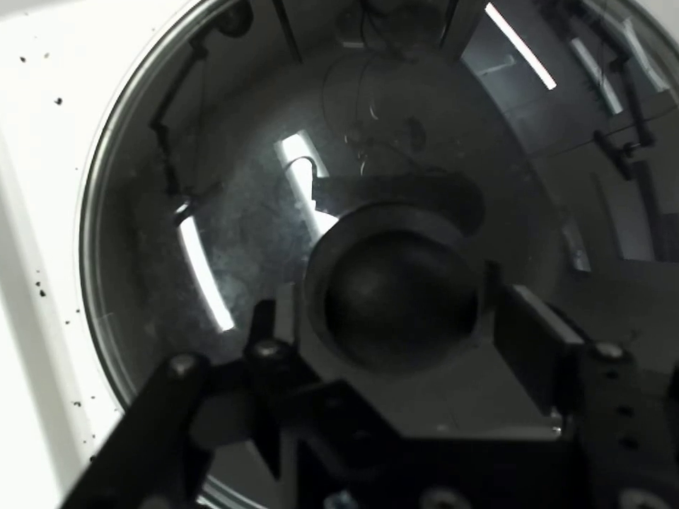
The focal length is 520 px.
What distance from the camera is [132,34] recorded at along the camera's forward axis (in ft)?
0.988

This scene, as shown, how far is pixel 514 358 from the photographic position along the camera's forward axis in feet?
0.529

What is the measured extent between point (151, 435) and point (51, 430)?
33.3cm

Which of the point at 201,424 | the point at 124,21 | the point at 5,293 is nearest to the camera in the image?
the point at 201,424

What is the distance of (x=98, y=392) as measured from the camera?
36.8cm

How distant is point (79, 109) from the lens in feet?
1.030

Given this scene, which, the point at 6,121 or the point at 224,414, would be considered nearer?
the point at 224,414

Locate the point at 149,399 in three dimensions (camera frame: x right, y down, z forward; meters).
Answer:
(-0.038, 0.029, 0.100)

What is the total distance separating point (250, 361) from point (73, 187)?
10.61 inches

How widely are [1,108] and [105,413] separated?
0.223m

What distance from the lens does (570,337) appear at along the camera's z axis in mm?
137

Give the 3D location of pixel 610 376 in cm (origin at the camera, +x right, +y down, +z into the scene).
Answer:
(5.8, 2.6, 11.6)

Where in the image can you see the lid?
[245, 233]

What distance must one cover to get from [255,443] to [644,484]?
0.075 metres

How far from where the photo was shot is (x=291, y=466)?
0.334 feet

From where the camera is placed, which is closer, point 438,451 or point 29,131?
point 438,451

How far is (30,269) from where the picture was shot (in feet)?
1.131

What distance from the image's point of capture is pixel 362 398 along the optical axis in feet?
0.324
